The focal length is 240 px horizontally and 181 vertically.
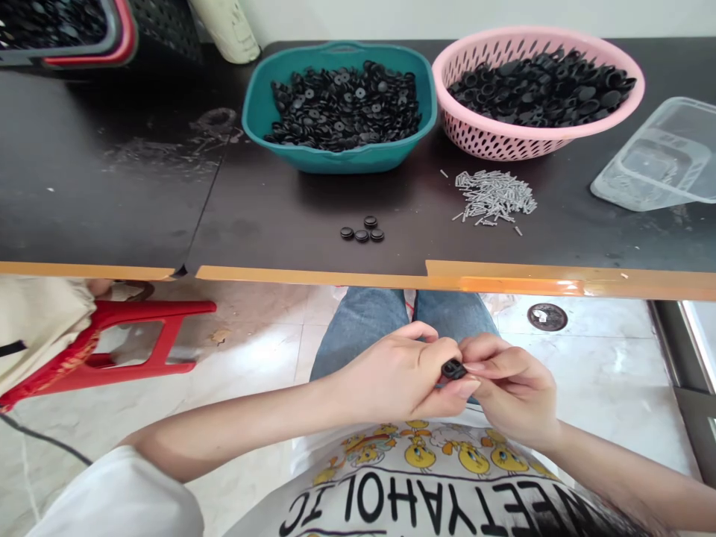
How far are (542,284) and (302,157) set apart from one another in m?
0.341

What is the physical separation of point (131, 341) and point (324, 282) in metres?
1.357

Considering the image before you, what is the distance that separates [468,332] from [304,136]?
466mm

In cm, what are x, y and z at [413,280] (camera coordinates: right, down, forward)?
(6.7, 2.0, 27.9)

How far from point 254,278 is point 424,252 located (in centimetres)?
21.5

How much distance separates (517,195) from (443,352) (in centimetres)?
28.1

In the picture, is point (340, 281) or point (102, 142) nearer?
point (340, 281)

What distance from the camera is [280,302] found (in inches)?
42.31

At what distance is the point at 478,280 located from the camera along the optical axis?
0.884ft

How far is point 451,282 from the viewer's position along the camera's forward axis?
0.893ft

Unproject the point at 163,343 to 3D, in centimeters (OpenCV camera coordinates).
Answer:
(-69.8, 35.9, 89.9)

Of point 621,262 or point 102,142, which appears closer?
point 621,262

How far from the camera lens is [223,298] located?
1.119 m

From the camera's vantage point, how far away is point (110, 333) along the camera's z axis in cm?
113.7

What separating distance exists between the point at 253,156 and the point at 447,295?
469 millimetres

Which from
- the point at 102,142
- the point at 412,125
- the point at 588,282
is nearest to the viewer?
the point at 588,282

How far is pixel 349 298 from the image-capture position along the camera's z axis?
0.494 m

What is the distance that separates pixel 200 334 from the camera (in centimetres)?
107.9

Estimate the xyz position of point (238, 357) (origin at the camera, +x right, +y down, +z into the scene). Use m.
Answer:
(-0.503, 0.503, 1.032)

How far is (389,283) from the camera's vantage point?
27.9 cm

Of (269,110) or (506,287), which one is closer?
(506,287)

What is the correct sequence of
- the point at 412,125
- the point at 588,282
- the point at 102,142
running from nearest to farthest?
1. the point at 588,282
2. the point at 412,125
3. the point at 102,142

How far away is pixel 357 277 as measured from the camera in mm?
288
